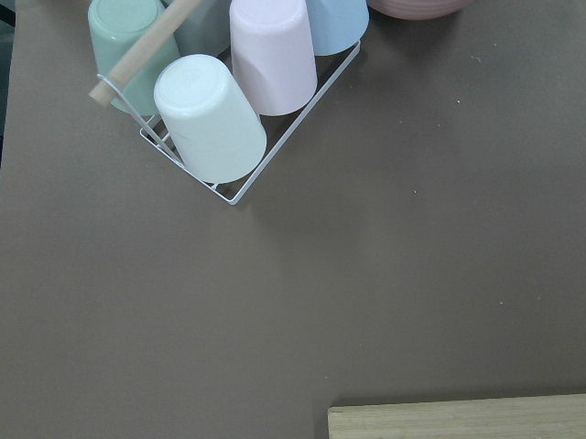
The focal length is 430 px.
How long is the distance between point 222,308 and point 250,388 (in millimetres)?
80

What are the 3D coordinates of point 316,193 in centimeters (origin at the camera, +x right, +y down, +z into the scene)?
(2.4, -3.0, 44.3)

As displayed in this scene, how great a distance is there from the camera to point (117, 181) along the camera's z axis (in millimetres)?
463

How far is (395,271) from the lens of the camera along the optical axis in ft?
1.378

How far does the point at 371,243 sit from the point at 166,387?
0.805 ft

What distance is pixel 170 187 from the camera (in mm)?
457

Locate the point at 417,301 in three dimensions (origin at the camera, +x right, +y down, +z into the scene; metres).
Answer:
(0.120, 0.077, 0.412)

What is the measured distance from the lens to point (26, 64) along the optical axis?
505 mm

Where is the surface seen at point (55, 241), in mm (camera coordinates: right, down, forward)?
(-254, 21, 454)

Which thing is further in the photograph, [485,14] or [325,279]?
[485,14]

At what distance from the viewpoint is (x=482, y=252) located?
417mm

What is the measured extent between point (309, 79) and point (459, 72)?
197 millimetres

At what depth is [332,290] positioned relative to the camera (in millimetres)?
421

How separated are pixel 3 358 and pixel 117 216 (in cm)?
18.3

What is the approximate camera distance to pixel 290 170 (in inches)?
17.75

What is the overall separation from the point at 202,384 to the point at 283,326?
3.76 inches

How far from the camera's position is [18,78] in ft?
1.644

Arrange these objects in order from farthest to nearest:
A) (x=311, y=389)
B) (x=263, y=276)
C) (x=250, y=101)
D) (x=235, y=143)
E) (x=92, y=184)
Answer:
(x=92, y=184) → (x=263, y=276) → (x=311, y=389) → (x=250, y=101) → (x=235, y=143)

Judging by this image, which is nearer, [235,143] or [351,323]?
[235,143]

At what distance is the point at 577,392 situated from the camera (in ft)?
1.261

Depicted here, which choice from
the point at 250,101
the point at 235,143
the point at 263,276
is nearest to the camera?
the point at 235,143

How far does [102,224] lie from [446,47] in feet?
1.378

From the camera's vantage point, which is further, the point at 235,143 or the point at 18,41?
the point at 18,41
